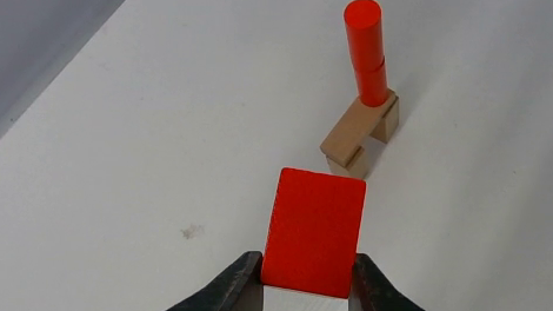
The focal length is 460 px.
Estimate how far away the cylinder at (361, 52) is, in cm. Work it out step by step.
Actual size: about 2.3 cm
Opposite edges: (349, 54), (382, 51)
Size in the image = sqrt((382 - 349)^2 + (54 - 51)^2) = 33 px
Depth = focal length * actual size / size in the image = 460 * 2.3 / 33 = 32.1 cm
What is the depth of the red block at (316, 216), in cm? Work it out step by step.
Actual size: about 3.4 cm
Opposite edges: (303, 291), (324, 173)
Size in the image = sqrt((324 - 303)^2 + (291 - 173)^2) = 120 px
Depth = focal length * actual size / size in the image = 460 * 3.4 / 120 = 13.0 cm
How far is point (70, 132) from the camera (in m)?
0.497
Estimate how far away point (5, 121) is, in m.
0.533
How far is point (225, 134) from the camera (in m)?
0.466
